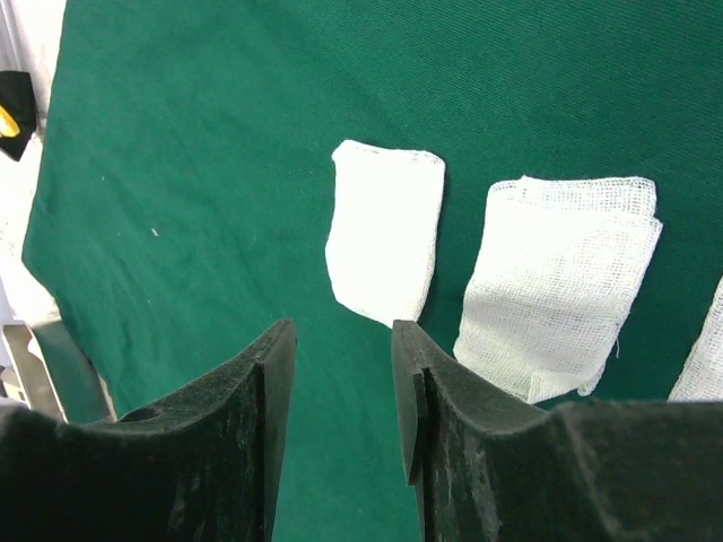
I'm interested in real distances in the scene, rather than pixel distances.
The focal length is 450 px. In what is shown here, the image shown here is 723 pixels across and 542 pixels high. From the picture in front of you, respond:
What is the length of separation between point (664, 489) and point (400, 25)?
15.2 cm

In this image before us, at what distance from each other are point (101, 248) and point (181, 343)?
11.8 cm

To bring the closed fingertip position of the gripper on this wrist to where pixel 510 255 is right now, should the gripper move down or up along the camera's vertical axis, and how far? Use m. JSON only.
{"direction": "up", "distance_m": 0.024}

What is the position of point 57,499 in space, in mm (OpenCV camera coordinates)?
(-25, 19, 36)

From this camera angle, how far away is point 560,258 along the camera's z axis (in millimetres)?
131

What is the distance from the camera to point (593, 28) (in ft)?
0.37

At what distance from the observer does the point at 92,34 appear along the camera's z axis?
0.845 feet

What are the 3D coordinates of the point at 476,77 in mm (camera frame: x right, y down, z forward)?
(34, -60, 135)

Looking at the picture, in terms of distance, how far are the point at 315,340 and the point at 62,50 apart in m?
0.25

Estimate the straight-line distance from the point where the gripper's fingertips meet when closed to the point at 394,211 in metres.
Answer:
0.05

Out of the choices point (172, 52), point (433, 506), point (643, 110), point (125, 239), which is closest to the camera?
point (433, 506)

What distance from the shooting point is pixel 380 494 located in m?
0.22

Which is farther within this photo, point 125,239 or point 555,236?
point 125,239

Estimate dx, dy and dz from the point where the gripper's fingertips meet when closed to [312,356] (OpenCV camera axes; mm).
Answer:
(-19, 23, 74)

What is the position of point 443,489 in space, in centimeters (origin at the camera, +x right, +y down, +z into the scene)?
(1.2, 3.2, 6.6)

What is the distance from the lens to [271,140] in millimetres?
201

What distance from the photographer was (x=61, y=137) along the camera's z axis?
330mm

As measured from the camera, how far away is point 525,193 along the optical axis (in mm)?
133

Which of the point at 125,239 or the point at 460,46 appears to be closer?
the point at 460,46

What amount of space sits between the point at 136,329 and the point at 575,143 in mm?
349

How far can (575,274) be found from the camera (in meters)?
0.13

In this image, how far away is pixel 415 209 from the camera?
15.9cm

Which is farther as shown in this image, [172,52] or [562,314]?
[172,52]

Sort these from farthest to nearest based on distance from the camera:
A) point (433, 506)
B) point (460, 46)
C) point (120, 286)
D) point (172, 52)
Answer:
point (120, 286) → point (172, 52) → point (460, 46) → point (433, 506)

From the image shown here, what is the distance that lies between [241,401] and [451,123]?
0.11 metres

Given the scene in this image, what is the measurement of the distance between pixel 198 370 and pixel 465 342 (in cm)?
21.6

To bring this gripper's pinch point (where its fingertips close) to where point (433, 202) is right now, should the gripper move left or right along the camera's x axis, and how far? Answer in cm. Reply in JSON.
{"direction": "right", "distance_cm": 3.1}
